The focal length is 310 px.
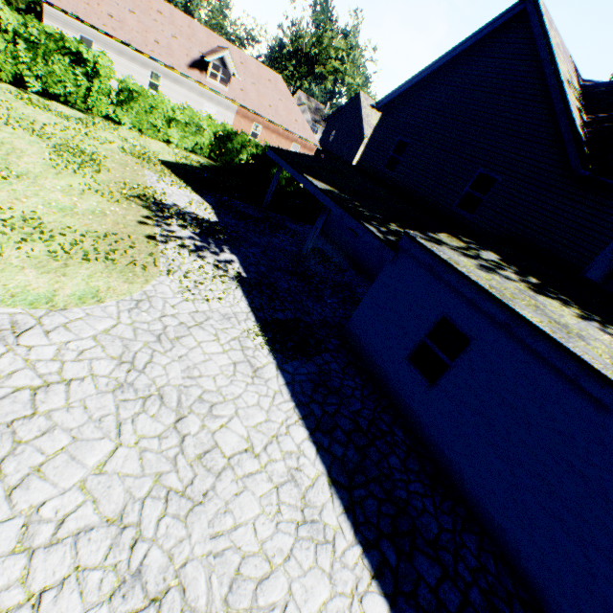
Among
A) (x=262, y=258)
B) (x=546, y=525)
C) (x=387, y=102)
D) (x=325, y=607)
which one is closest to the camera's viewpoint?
(x=325, y=607)

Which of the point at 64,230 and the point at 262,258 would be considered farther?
the point at 262,258

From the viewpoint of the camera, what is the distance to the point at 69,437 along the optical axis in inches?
154

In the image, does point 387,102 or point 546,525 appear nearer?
point 546,525

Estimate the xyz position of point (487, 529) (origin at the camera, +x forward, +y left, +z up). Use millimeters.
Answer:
(5664, -3336, -4115)

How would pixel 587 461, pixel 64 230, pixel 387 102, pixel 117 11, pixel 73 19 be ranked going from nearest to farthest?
1. pixel 587 461
2. pixel 64 230
3. pixel 387 102
4. pixel 73 19
5. pixel 117 11

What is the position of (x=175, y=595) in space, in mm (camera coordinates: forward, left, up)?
(3188, 1360, -3003)

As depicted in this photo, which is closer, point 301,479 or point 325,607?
point 325,607

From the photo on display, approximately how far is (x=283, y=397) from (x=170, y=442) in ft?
7.36

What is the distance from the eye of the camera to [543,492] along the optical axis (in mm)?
5066

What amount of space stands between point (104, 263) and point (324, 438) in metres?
6.12

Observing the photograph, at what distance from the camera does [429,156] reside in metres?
13.4

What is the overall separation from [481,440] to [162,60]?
35325mm

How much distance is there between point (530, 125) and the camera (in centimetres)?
1034

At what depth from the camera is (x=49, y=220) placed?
288 inches

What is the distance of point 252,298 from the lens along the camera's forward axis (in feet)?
28.3

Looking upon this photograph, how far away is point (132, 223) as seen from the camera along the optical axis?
899 cm

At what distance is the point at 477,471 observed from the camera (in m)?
5.90

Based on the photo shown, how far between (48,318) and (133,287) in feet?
5.85

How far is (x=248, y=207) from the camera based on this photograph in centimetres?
1562

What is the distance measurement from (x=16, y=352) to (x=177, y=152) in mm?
17104

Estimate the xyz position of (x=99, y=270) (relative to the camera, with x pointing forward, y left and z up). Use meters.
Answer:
(6.69, 4.53, 0.78)

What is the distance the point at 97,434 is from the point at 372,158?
16657mm
